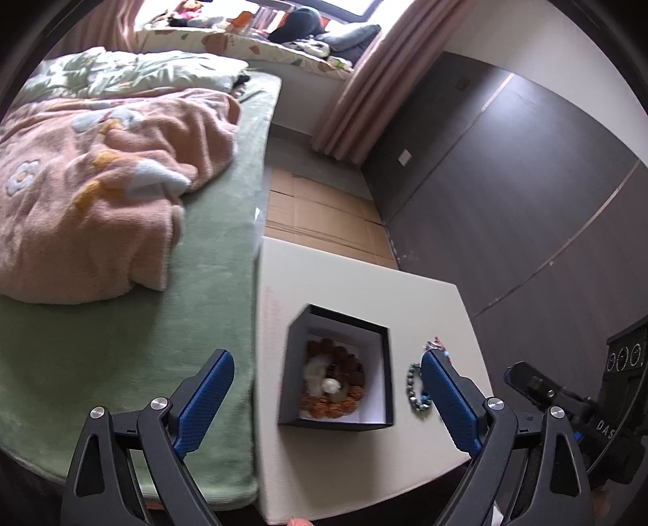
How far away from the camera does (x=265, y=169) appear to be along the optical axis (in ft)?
4.08

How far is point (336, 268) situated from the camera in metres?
0.38

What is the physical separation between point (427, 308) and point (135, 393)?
45.4cm

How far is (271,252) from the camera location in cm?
34.0

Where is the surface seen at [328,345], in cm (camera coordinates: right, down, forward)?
(0.3, 7.3, 27.7)

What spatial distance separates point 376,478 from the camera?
214mm

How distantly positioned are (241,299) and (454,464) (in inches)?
15.00

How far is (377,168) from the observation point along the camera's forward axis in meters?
1.59

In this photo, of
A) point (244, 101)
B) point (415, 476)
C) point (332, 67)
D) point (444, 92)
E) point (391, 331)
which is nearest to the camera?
point (415, 476)

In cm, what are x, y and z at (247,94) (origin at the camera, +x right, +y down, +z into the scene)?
(-28.3, -67.3, 67.9)

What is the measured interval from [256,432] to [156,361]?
0.12 metres

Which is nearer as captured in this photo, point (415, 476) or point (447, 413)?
point (447, 413)

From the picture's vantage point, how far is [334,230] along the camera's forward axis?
3.922ft

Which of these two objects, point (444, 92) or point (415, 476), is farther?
point (444, 92)

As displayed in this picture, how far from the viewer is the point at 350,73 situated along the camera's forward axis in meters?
1.17

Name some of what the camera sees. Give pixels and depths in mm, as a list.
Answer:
- green bed (122, 324): 189 mm

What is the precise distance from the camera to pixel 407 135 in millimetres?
1312

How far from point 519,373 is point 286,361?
0.705ft
